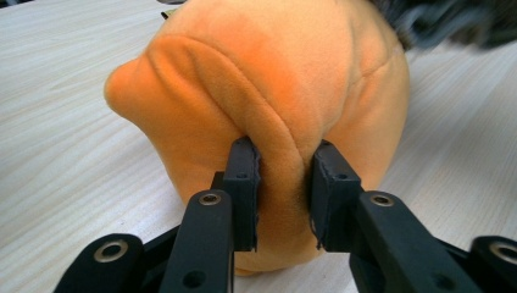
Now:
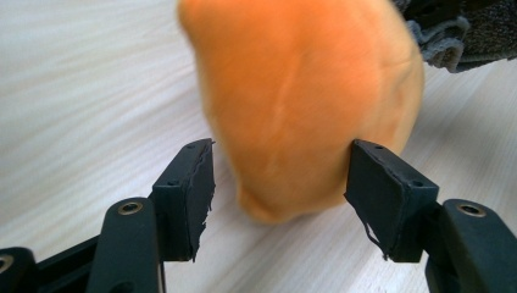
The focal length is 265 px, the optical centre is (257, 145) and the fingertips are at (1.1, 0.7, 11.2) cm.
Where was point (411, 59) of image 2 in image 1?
[389, 62]
